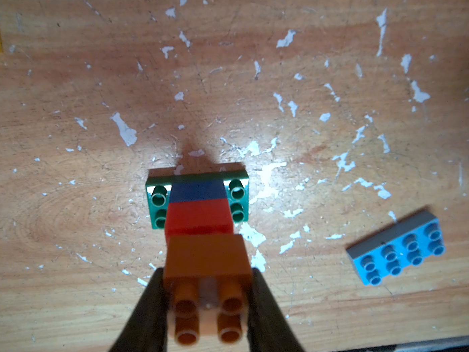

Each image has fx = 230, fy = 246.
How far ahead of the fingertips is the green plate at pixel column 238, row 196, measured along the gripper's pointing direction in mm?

50 mm

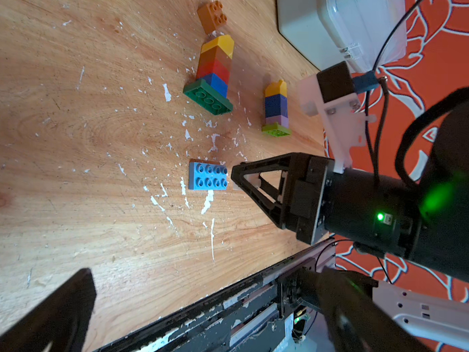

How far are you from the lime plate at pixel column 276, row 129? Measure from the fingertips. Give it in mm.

360 mm

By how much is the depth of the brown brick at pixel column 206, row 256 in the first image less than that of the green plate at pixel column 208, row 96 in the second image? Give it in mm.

200 mm

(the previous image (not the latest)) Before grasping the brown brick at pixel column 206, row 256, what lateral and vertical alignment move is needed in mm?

right by 1 mm, then up by 19 mm

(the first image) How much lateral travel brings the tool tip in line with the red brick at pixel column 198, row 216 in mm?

left by 3 mm

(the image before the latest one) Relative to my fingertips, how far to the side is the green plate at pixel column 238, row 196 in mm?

right by 21 mm

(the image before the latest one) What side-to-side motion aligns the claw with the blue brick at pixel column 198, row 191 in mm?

left by 4 mm

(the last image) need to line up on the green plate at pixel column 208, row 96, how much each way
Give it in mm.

right by 5 mm, then up by 17 mm

